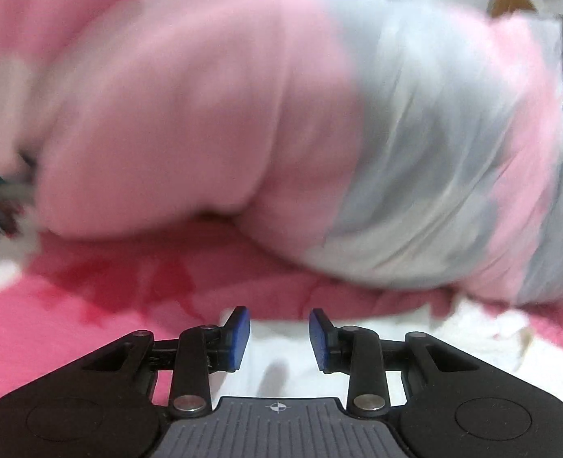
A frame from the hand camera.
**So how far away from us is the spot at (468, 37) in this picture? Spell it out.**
fifteen centimetres

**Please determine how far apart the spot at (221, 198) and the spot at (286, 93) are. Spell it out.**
eight centimetres

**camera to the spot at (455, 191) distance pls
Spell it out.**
sixteen centimetres

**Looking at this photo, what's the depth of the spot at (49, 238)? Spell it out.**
twenty-one centimetres

